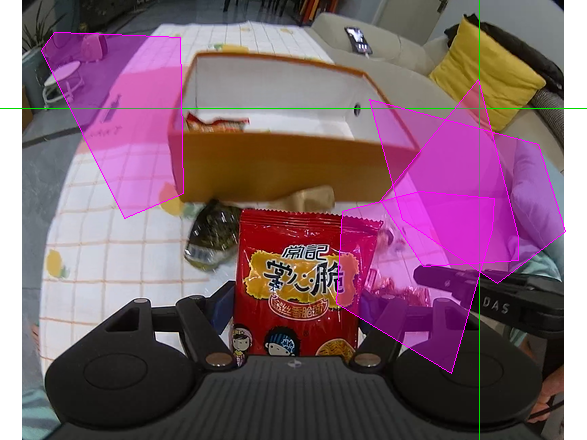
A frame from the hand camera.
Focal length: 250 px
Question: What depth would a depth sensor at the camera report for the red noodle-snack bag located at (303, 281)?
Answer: 12.6 cm

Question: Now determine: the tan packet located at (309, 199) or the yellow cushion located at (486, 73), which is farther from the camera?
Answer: The yellow cushion

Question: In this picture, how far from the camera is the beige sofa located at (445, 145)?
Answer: 54.3 cm

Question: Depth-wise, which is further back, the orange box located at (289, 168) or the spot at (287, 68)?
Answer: The spot at (287, 68)

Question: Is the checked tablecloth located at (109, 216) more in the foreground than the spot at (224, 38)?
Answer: Yes

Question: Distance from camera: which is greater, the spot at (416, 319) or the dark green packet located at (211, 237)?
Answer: The dark green packet located at (211, 237)

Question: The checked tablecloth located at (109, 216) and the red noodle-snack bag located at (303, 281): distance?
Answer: 27.4 cm

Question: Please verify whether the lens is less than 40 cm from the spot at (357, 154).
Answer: Yes

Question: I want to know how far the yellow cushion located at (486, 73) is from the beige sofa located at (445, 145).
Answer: 50.6 cm

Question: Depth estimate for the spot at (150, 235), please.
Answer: 26.2 cm

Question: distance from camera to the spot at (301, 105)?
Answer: 42.2 cm

